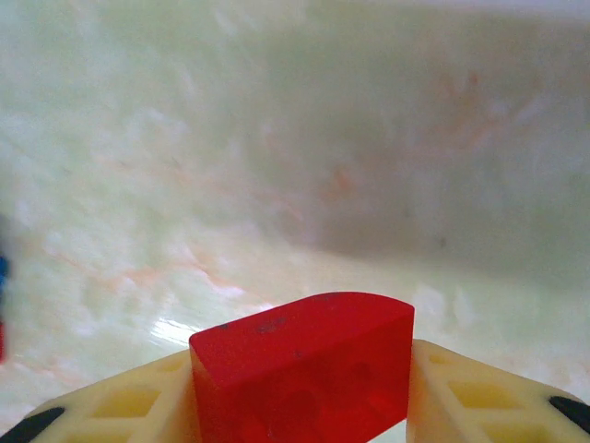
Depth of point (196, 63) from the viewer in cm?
13.7
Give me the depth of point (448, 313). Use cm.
13.5
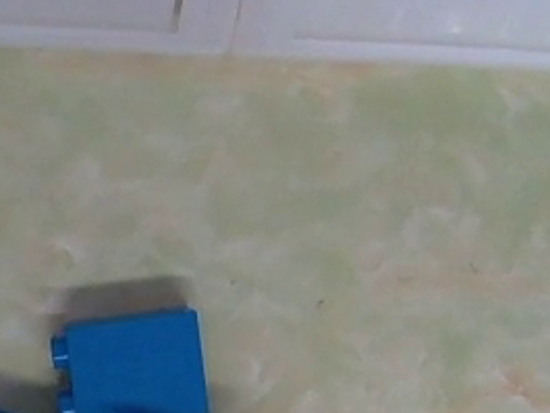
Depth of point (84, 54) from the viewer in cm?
24.5
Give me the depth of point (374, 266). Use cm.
26.6
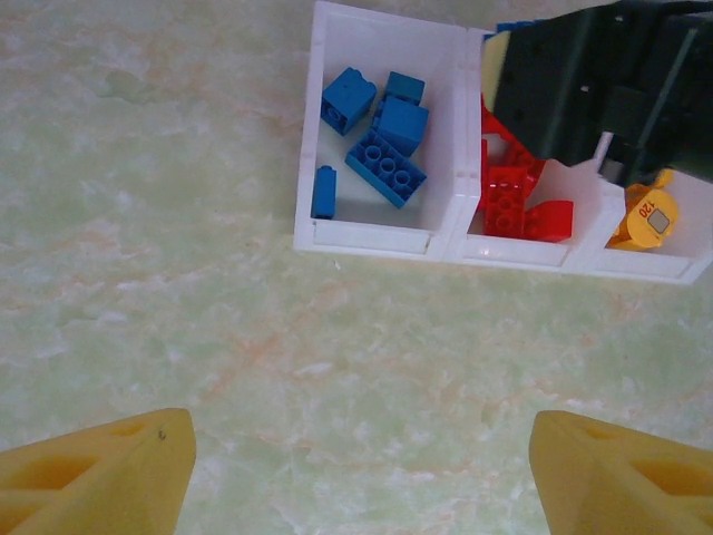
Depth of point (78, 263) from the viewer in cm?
33.5
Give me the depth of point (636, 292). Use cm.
42.1
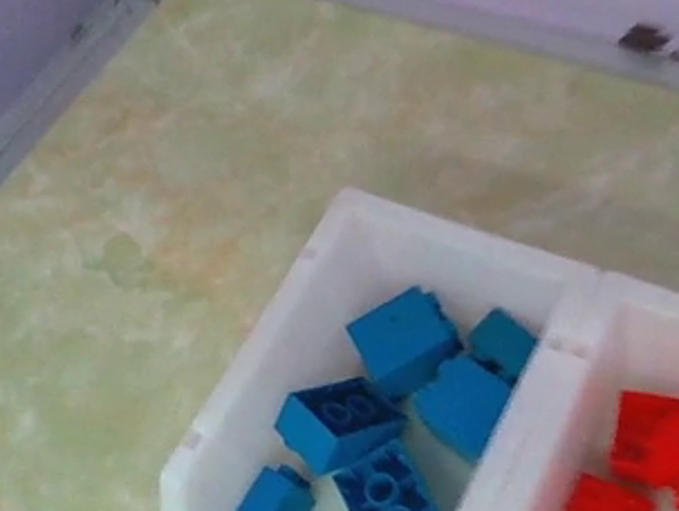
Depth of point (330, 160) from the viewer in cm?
50.0
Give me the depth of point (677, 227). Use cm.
41.3
